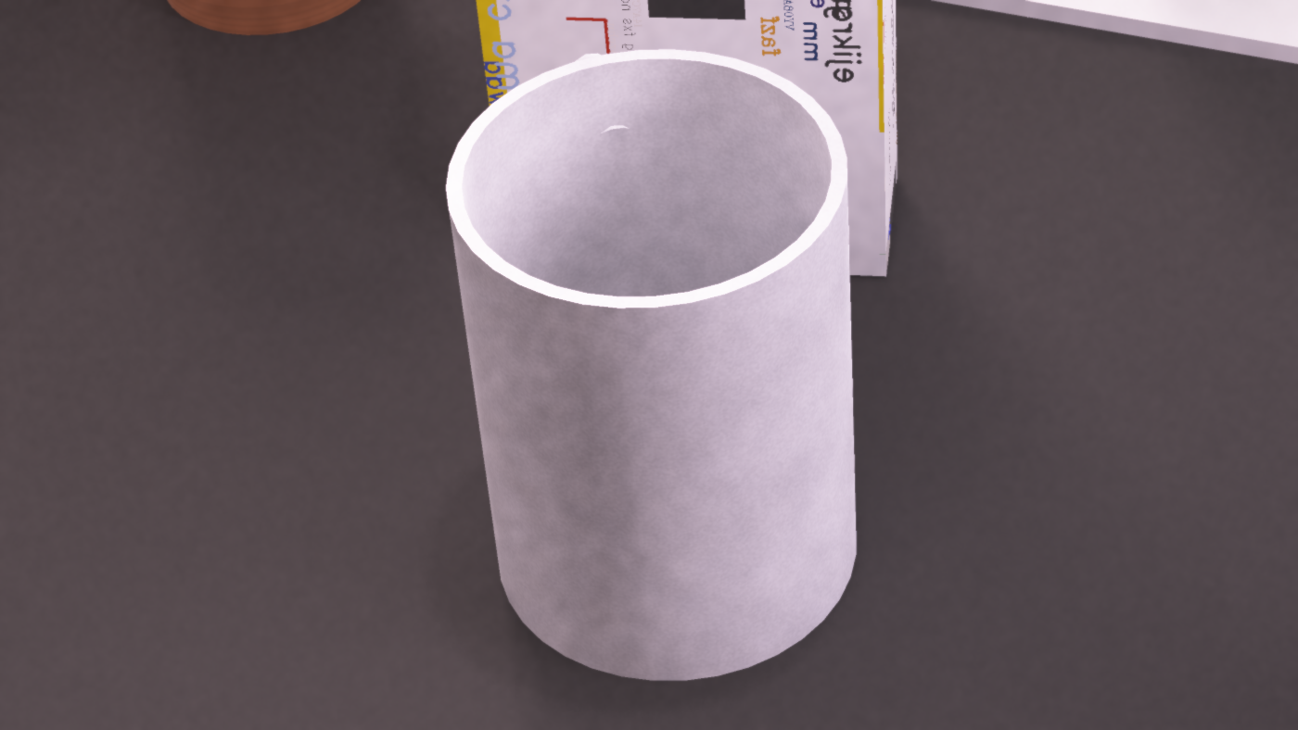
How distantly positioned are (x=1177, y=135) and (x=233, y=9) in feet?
0.81

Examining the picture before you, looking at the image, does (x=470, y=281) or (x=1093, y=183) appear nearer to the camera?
(x=470, y=281)

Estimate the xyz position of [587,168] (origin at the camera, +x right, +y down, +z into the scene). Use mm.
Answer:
(-13, -41, 646)

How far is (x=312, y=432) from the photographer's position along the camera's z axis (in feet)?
2.32

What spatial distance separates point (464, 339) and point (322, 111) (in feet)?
0.32

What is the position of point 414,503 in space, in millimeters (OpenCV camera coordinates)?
(-52, 31, 690)

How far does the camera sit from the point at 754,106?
62.9 centimetres

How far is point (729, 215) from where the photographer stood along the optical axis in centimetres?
65.4

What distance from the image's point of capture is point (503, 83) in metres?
0.71

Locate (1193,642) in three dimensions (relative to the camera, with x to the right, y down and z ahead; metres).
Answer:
(0.113, 0.058, 0.646)

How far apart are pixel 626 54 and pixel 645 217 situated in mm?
42

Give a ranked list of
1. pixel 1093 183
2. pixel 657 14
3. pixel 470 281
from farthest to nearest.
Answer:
pixel 1093 183 > pixel 657 14 > pixel 470 281

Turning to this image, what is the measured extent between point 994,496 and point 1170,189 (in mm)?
112

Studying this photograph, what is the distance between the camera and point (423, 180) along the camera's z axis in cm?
77.1

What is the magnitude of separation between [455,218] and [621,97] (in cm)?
5.7

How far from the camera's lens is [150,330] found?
0.74 metres

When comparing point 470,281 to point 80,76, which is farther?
point 80,76

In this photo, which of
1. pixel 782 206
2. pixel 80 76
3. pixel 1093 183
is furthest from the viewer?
pixel 80 76

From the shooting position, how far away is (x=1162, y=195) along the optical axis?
75.0 cm

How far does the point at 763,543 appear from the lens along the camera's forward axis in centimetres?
62.6

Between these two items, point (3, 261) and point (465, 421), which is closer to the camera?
point (465, 421)

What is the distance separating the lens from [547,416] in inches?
23.75
